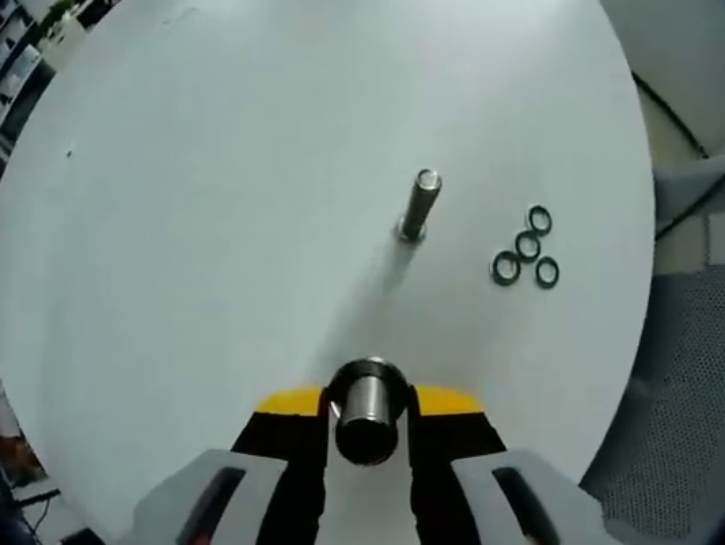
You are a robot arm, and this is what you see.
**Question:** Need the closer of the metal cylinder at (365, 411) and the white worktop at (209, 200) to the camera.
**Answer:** metal cylinder

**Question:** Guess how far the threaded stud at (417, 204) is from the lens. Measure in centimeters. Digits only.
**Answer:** 10.6

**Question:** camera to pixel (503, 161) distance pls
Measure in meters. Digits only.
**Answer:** 0.156

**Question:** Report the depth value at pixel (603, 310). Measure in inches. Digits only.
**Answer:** 5.5

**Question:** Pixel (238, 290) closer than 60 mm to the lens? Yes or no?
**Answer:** No

